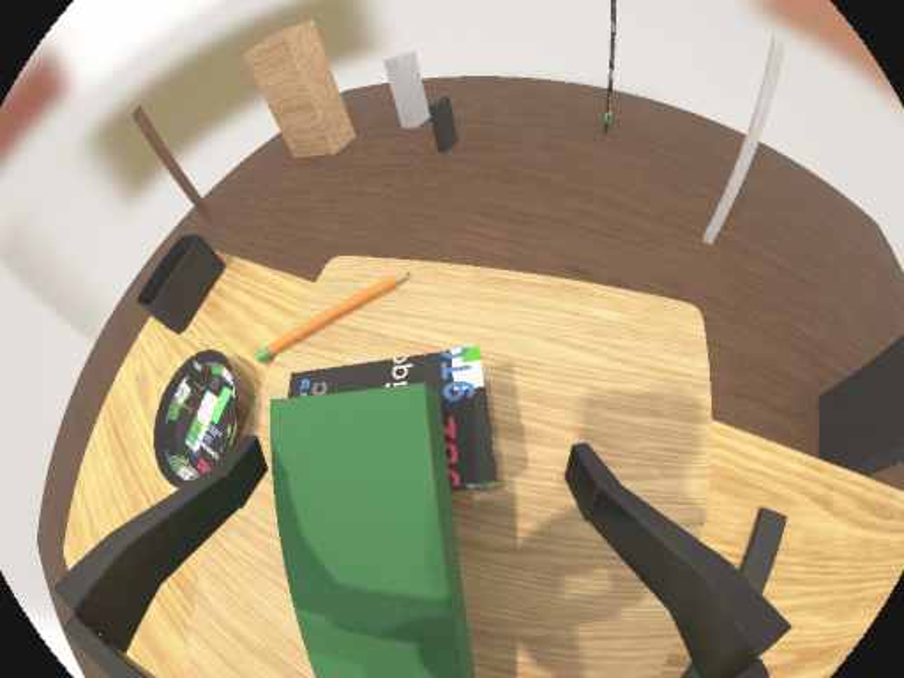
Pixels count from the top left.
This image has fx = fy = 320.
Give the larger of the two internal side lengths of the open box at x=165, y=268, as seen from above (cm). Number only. 9.1
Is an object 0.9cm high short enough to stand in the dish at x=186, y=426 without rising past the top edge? yes
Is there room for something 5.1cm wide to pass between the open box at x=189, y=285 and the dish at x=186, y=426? yes
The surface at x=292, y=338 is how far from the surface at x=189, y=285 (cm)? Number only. 17.1
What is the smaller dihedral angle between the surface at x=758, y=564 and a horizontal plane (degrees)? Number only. 1
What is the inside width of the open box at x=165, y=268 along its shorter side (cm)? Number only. 6.3
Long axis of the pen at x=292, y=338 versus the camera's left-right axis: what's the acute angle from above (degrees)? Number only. 28
